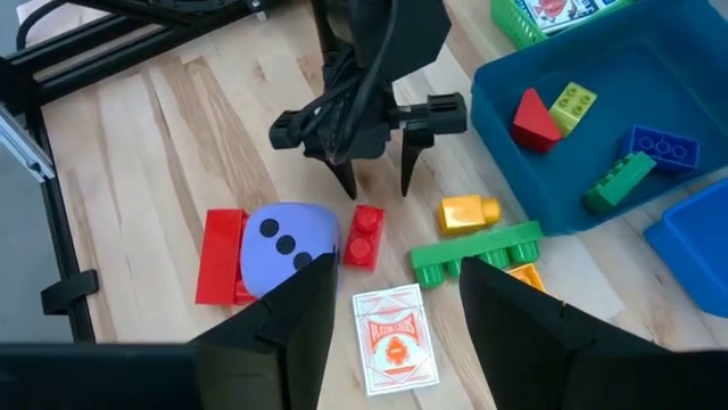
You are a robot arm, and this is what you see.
<question>If I want the jaws centered on the card deck at (395, 345) vertically in the wrist view, how far up or down do I go in m?</question>
<answer>In the gripper frame, the card deck at (395, 345)'s up/down displacement from the approach line is 0.185 meters down.</answer>
<question>How far in front of the tool tip does the card deck at (395, 345) sit along the approach axis, ignoring sideways offset in m?</question>
<answer>Measured along the approach axis, the fingertips are short of the card deck at (395, 345) by 0.180 meters.</answer>
<question>For the green brick at (633, 166), what's the left/right correction for the gripper in m?</question>
<answer>The side-to-side move that centers the gripper on the green brick at (633, 166) is 0.254 meters right.</answer>
<question>The green brick at (633, 166) — depth in m?</question>
<answer>The distance from the camera to the green brick at (633, 166) is 0.360 meters.</answer>
